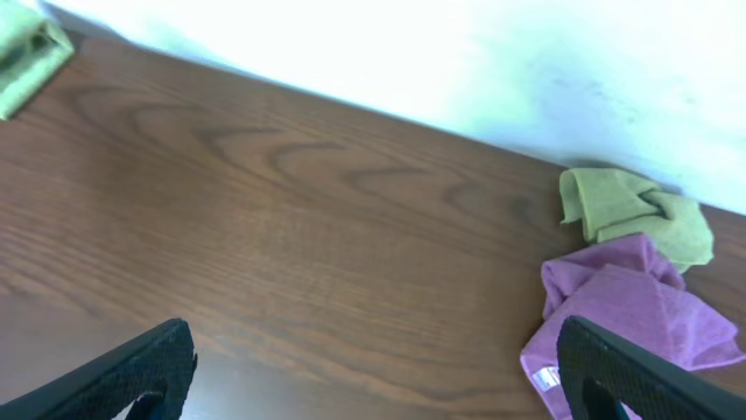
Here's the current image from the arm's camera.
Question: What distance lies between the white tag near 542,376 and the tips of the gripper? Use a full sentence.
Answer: The Euclidean distance from the gripper fingertips to the white tag near 542,376 is 16 in.

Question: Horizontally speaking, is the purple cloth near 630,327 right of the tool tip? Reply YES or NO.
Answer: YES.

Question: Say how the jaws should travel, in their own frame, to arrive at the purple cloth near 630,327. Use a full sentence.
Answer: The hand-frame displacement from the fingertips to the purple cloth near 630,327 is 11 in to the right, 8 in down and 9 in forward.

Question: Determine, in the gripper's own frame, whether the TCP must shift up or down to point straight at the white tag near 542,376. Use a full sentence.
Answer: In the end effector's frame, pointing straight at the white tag near 542,376 requires the gripper to move down.

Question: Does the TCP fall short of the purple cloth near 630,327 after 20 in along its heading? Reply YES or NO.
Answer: NO.

